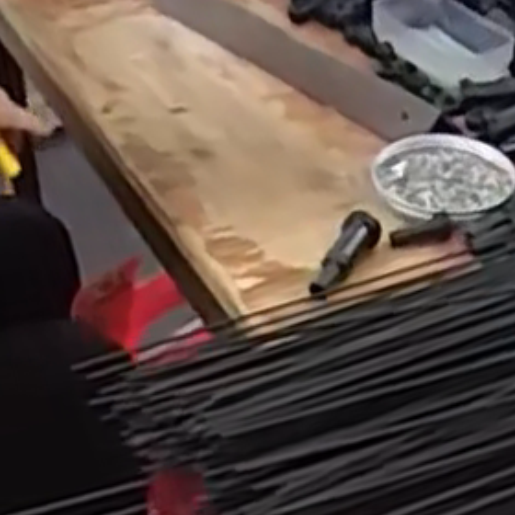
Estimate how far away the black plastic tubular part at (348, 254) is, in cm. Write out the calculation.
Endpoints: (366, 211), (318, 298)
True size ~ 5.9 cm
Size in pixels = sqrt((366 - 318)**2 + (298 - 211)**2) = 99 px
Focal length ~ 1210 px
Depth = focal length * true size / size in pixels = 1210 * 5.9 / 99 = 72.1 cm
